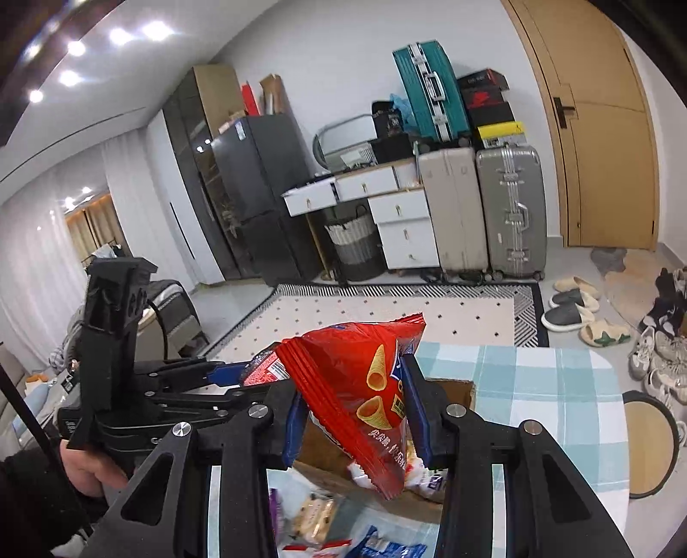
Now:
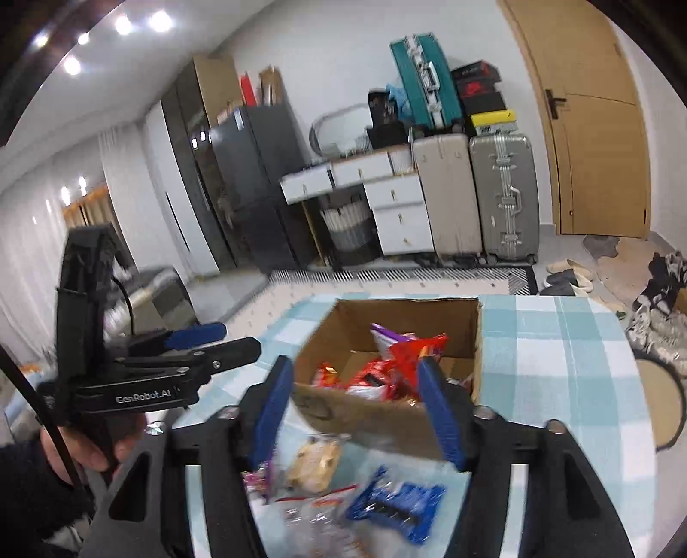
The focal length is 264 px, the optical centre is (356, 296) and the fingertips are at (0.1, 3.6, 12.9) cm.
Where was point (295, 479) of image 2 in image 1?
[298, 530]
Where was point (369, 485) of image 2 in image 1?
[360, 542]
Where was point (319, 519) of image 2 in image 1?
out of view
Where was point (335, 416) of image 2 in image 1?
[330, 484]
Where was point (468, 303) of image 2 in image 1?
[464, 385]
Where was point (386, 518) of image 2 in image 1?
out of view
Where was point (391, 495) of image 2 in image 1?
[379, 552]
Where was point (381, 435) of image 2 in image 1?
[372, 499]
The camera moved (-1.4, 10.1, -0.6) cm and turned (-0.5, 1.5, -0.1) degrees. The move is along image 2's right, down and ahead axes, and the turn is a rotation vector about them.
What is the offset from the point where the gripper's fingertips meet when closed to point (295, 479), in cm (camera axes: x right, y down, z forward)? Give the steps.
Match in image 1: (298, 530)
Lens distortion: too large to triangulate
Estimated depth ~ 23.3 cm
Right of the camera ~ -6.7 cm
Down from the camera ~ 20.1 cm
From the fingertips = (right, down, depth) - fingertips = (-6.7, 20.1, 23.3) - (0.1, 3.6, 12.9) = (-6.8, 16.5, 10.4) cm
If I closed now, would that point be between the fingertips? no
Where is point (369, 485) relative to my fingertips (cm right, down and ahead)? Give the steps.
Match in image 1: (360, 542)
Lens distortion: too large to triangulate
Estimated depth ~ 22.9 cm
Right of the camera ~ 1.3 cm
Down from the camera ~ 20.2 cm
From the fingertips = (right, down, depth) - fingertips = (1.3, 20.2, 22.9) - (0.1, 3.6, 12.9) = (1.2, 16.6, 10.0) cm
If I closed now, would that point be between the fingertips? no
